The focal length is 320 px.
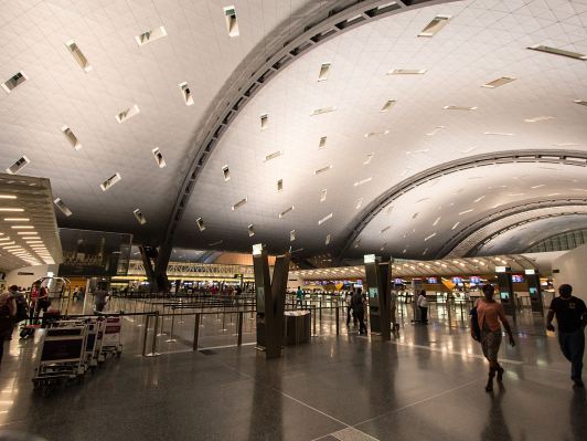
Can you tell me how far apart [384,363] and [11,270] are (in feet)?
148

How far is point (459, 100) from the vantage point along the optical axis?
709 inches

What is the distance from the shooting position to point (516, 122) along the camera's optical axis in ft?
62.6

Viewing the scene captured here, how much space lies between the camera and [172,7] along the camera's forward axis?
13.1 m

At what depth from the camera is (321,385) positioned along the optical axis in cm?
512

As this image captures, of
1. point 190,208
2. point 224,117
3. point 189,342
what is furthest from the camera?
point 190,208

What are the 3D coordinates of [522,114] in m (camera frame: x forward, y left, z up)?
(17.69, -12.98, 6.00)

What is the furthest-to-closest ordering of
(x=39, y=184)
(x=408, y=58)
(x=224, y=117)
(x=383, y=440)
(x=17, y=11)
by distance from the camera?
(x=224, y=117)
(x=408, y=58)
(x=17, y=11)
(x=39, y=184)
(x=383, y=440)

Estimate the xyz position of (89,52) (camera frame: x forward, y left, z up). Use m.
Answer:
(14.73, 9.14, 7.54)

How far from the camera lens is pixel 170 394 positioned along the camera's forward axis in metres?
4.72

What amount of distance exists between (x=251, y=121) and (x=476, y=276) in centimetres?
3115

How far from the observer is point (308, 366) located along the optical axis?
633 centimetres

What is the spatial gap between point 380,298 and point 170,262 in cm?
4138

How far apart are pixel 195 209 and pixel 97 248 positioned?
361 inches

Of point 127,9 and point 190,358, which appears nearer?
point 190,358

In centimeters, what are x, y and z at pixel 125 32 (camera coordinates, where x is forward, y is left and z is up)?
(1400, 720, 805)

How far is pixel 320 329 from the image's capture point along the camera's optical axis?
35.8 feet

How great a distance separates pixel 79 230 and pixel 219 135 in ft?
52.4

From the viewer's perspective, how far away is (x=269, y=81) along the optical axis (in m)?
17.2

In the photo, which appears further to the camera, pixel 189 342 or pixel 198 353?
pixel 189 342

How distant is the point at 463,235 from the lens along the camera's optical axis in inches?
2050

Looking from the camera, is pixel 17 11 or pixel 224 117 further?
pixel 224 117

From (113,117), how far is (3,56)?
5217 mm
